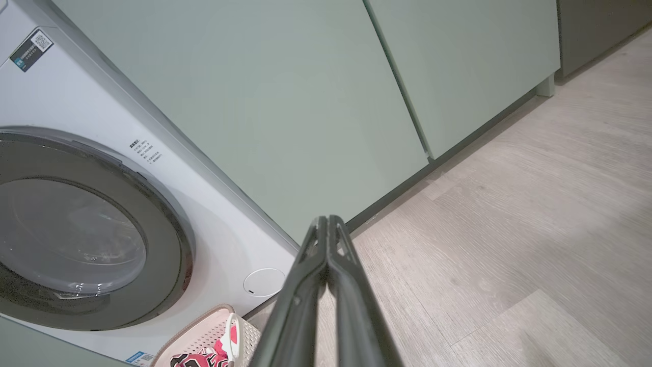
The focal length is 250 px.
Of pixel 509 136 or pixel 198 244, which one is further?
pixel 509 136

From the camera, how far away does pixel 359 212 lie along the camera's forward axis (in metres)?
0.692

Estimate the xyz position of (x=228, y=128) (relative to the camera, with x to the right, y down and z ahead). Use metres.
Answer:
(-0.194, -0.150, 0.491)

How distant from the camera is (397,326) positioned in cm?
52.2

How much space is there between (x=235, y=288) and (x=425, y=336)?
48.4cm

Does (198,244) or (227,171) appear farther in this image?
(198,244)

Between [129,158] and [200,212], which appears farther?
[200,212]

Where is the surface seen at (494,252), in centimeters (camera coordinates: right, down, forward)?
(34.8, 9.9, 51.5)

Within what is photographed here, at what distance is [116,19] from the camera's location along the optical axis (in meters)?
0.365

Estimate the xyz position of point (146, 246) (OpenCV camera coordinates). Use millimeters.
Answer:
(-386, 89, 526)

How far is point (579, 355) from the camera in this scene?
0.343 meters

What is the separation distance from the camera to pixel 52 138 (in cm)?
38.0

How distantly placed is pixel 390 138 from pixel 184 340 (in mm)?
756

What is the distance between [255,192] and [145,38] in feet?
1.080

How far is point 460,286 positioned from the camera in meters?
0.507

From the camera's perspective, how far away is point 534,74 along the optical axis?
0.634 metres

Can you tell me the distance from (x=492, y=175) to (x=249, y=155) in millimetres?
608

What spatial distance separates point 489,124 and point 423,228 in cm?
39.1

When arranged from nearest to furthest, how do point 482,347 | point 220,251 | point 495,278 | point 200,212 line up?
point 482,347 < point 495,278 < point 200,212 < point 220,251

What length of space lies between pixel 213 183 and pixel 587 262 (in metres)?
0.713

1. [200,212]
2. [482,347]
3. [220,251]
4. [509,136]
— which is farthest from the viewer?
[509,136]

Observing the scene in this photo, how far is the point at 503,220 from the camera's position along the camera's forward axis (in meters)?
0.549

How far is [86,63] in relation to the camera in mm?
375
